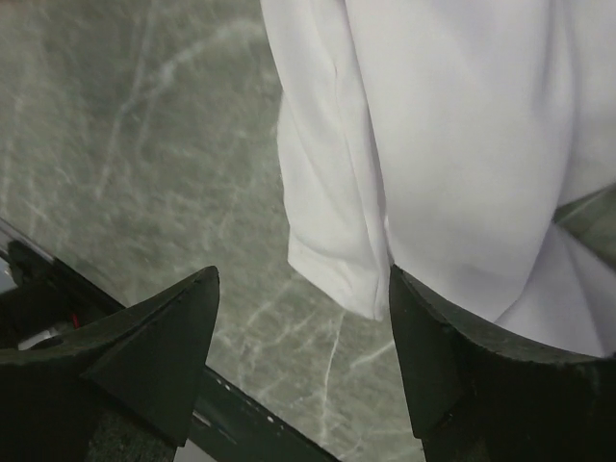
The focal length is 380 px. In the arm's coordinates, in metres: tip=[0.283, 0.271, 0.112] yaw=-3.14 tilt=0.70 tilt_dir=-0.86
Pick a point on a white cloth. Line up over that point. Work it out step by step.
White cloth: pixel (441, 120)
Going straight down, the gripper lands at: (389, 207)
Offset right in the picture ≈ 0.036 m
Offset up in the picture ≈ 0.057 m
Picture right, in the arm's axes = (cos(yaw), sin(yaw)) = (cos(-3.14), sin(-3.14)) = (-1.000, -0.002)
Picture up, in the arm's axes = (-sin(yaw), cos(yaw)) = (0.002, -1.000)
Move = offset right × picture right + offset up × picture up = 0.036 × (-1.000, -0.002) + 0.057 × (0.002, -1.000) = (-0.036, -0.057) m
New position = tip + move = (0.283, 0.271) + (-0.036, -0.057) = (0.247, 0.214) m
Distance to move = √((-0.036)² + (-0.057)²) = 0.067 m
Lined up before the move (within 0.02 m)? 0.067 ≥ 0.02, so no
